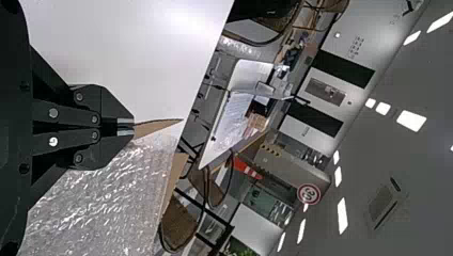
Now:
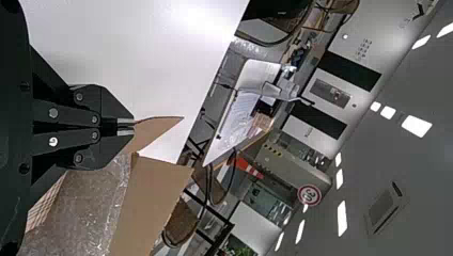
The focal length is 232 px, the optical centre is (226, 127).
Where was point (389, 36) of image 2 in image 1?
[380, 33]
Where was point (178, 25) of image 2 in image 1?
[162, 24]
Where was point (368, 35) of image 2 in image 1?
[359, 33]
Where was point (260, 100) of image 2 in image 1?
[254, 100]
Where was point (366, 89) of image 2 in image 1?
[361, 86]
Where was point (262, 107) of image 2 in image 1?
[256, 107]
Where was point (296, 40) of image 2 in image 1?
[289, 39]
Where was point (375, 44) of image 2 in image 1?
[367, 41]
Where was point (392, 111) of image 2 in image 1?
[387, 107]
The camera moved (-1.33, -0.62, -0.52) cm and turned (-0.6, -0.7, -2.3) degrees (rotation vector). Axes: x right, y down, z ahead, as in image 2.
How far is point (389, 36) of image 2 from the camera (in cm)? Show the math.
Same point in image 1: (380, 33)
Lens distortion: small
With the camera's turn undone = (380, 33) rotated by (0.6, 0.7, 2.3) degrees = (389, 36)
Disparity in x = 389 - 389 = 0 px, too small to triangulate
Depth by eye: about 803.8 cm
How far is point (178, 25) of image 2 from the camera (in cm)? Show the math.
Same point in image 1: (162, 24)
Lens distortion: small
With the camera's turn undone = (162, 24) rotated by (0.6, 0.7, 2.3) degrees = (169, 19)
Disparity in x = 169 - 178 = -9 px, too small to triangulate
Depth by eye: about 36.1 cm
